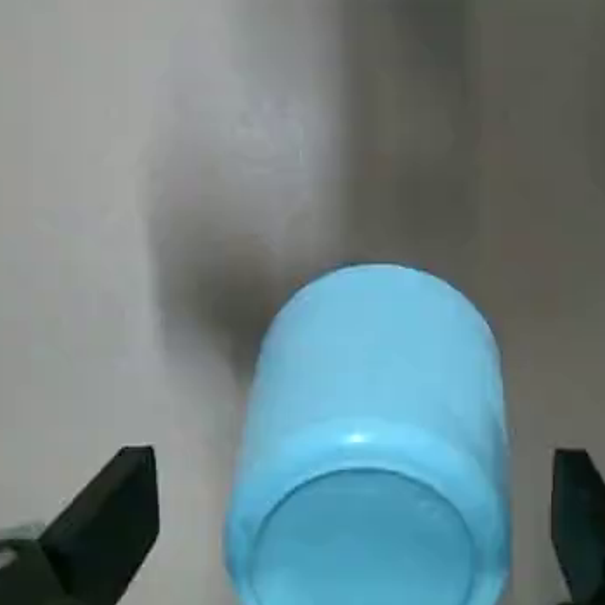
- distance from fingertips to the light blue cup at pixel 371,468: 3.6 cm
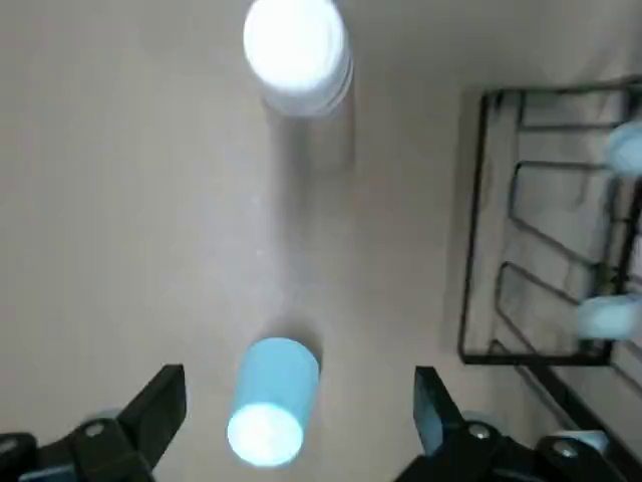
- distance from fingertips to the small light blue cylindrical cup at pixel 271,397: 14.9 cm
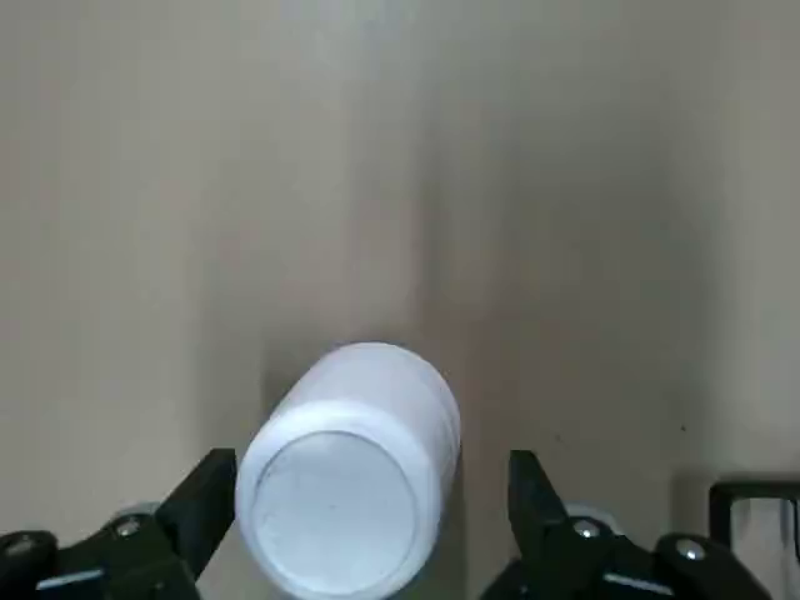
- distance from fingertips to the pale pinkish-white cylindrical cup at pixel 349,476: 3.1 cm
